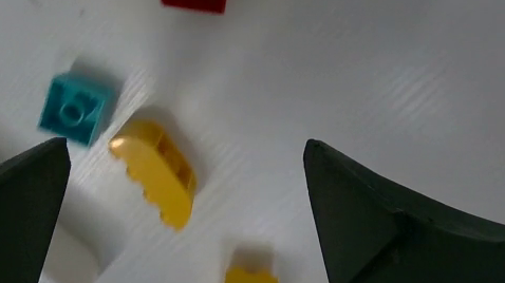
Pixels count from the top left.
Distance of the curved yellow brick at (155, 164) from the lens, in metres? Approximately 0.220 m.
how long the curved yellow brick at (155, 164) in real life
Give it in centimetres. Approximately 6.1 cm.
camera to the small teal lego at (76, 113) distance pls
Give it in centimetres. Approximately 23.2 cm.
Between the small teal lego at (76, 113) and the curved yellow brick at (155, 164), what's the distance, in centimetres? Approximately 5.4 cm.
